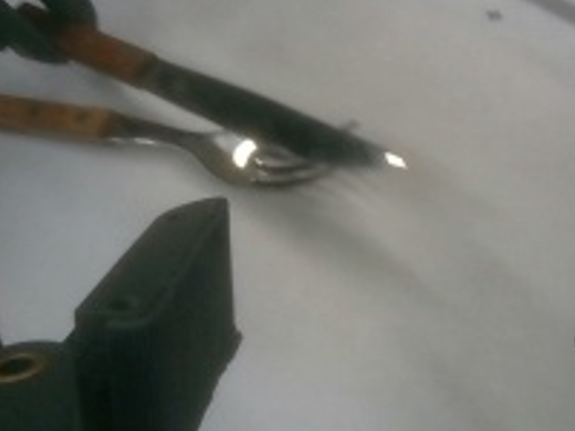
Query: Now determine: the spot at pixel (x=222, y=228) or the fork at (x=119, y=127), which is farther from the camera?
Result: fork at (x=119, y=127)
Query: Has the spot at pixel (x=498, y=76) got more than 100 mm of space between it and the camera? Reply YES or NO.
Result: YES
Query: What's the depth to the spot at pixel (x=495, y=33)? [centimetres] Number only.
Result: 21.7
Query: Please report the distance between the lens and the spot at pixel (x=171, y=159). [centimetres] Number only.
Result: 23.7
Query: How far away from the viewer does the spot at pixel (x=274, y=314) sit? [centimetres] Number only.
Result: 19.0
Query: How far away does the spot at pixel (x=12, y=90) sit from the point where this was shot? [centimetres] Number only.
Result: 29.0
